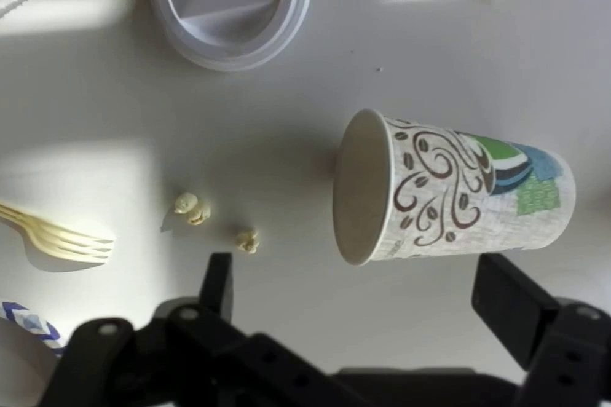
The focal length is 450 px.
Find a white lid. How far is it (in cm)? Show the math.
Position in the image: (230, 34)
Endpoints: (168, 35), (293, 35)
Span in the image = 293 − 168 = 125 px
True span ≈ 7.2 cm
Depth = focal length × true span / span in the image = 450 × 7.2 / 125 = 25.9 cm
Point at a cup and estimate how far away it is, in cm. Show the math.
Position in the image: (445, 191)
Endpoints: (439, 255), (467, 133)
Span in the image = √((467 − 439)² + (255 − 133)²) = 125 px
True span ≈ 6.1 cm
Depth = focal length × true span / span in the image = 450 × 6.1 / 125 = 22.0 cm
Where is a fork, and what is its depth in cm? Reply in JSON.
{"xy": [69, 244], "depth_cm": 31.1}
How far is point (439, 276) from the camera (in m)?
0.329
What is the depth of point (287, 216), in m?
0.312
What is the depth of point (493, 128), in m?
0.287
